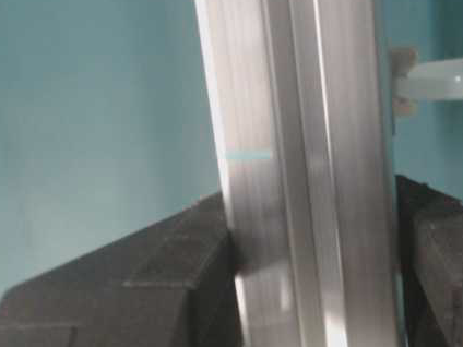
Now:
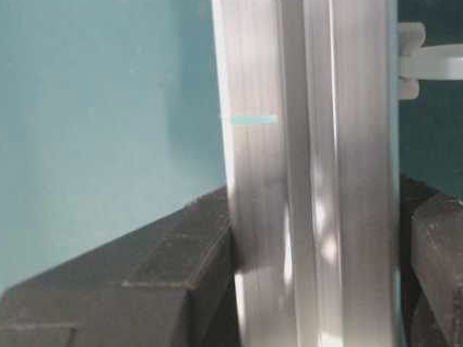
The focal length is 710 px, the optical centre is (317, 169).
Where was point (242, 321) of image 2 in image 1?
moved
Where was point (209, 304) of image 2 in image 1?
on the gripper
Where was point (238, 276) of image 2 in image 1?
moved
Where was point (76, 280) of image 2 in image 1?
on the gripper
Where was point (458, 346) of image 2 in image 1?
on the gripper
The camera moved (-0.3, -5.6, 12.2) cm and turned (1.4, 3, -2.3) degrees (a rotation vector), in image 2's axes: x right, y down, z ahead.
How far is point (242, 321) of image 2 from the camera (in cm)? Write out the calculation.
Match in image 1: it moved, so can't triangulate
Depth ≈ 12.7 cm
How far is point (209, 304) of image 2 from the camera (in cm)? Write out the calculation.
Match in image 1: it moves with the camera, so can't triangulate
Depth ≈ 10.4 cm
